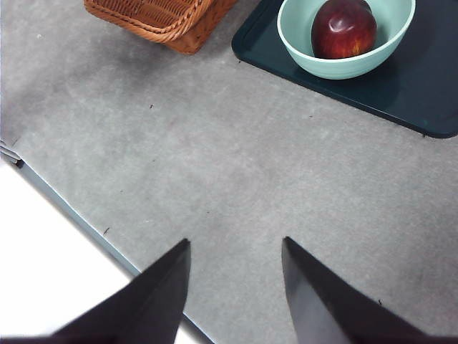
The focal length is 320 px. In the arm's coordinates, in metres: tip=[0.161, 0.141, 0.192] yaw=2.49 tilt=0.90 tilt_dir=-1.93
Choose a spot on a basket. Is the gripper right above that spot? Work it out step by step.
Basket: pixel (182, 24)
Going straight down, the gripper lands at: (304, 297)
Error right in the picture ~ -0.095 m
Error up in the picture ~ 0.272 m
Picture right, in the arm's axes = (cos(yaw), sin(yaw)) = (cos(2.49), sin(2.49)) = (-0.795, 0.606)
Picture up, in the arm's axes = (-sin(yaw), cos(yaw)) = (-0.606, -0.795)
Move = error right * picture right + error up * picture up = -0.095 * (-0.795, 0.606) + 0.272 * (-0.606, -0.795) = (-0.089, -0.274) m
Goal = tip + move = (0.161, 0.141) + (-0.089, -0.274) = (0.072, -0.133) m
Length of the move = sqrt((-0.089)**2 + (-0.274)**2) = 0.288 m
Lined up (within 0.02 m)? 0.288 >= 0.02, so no
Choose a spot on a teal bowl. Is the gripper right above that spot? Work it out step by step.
Teal bowl: pixel (393, 14)
Going straight down, the gripper lands at: (304, 297)
Error right in the picture ~ 0.113 m
Error up in the picture ~ 0.245 m
Picture right, in the arm's axes = (cos(yaw), sin(yaw)) = (cos(2.49), sin(2.49)) = (-0.795, 0.606)
Picture up, in the arm's axes = (-sin(yaw), cos(yaw)) = (-0.606, -0.795)
Move = error right * picture right + error up * picture up = 0.113 * (-0.795, 0.606) + 0.245 * (-0.606, -0.795) = (-0.238, -0.126) m
Goal = tip + move = (0.161, 0.141) + (-0.238, -0.126) = (-0.077, 0.015) m
Length of the move = sqrt((-0.238)**2 + (-0.126)**2) = 0.269 m
Lined up (within 0.02 m)? 0.269 >= 0.02, so no
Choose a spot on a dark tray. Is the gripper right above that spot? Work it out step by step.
Dark tray: pixel (411, 91)
Going straight down, the gripper lands at: (304, 297)
Error right in the picture ~ 0.118 m
Error up in the picture ~ 0.179 m
Picture right, in the arm's axes = (cos(yaw), sin(yaw)) = (cos(2.49), sin(2.49)) = (-0.795, 0.606)
Picture up, in the arm's axes = (-sin(yaw), cos(yaw)) = (-0.606, -0.795)
Move = error right * picture right + error up * picture up = 0.118 * (-0.795, 0.606) + 0.179 * (-0.606, -0.795) = (-0.202, -0.071) m
Goal = tip + move = (0.161, 0.141) + (-0.202, -0.071) = (-0.041, 0.070) m
Length of the move = sqrt((-0.202)**2 + (-0.071)**2) = 0.214 m
Lined up (within 0.02 m)? 0.214 >= 0.02, so no
